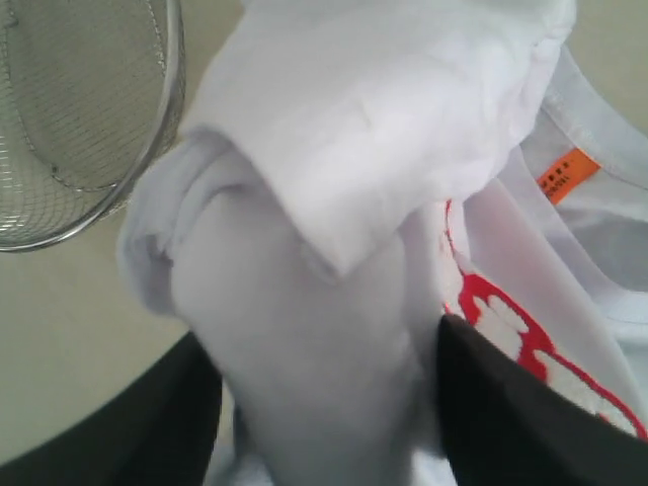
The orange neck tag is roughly 16 mm across.
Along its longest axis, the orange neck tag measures 27 mm.
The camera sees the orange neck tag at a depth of 248 mm.
